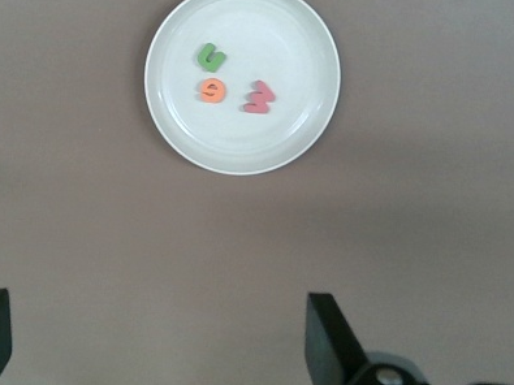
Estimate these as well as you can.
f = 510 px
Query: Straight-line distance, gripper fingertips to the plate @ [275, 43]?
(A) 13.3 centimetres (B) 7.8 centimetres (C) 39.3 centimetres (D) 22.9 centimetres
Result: C
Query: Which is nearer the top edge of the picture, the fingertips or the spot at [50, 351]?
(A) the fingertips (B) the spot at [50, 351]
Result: A
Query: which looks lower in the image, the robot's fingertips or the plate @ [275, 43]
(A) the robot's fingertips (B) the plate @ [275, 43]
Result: A
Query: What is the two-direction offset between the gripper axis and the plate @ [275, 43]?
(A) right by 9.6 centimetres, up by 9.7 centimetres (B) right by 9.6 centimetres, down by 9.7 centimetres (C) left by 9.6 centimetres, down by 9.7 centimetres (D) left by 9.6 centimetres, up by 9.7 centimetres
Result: A
